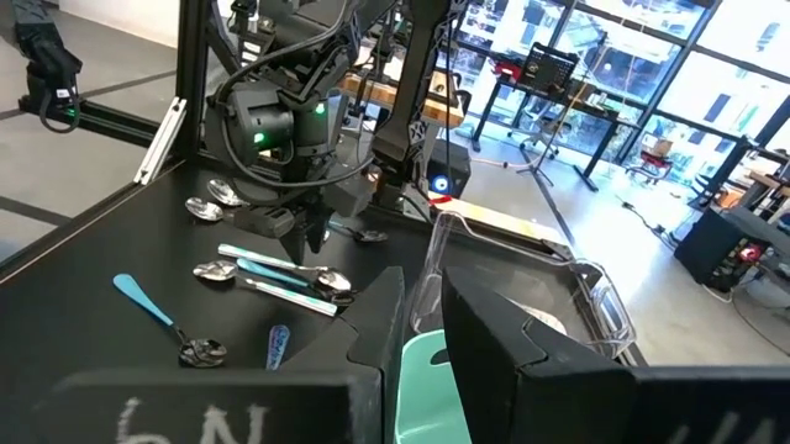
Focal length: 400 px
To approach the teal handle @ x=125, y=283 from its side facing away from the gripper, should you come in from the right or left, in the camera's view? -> left
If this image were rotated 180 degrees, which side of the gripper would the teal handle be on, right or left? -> right
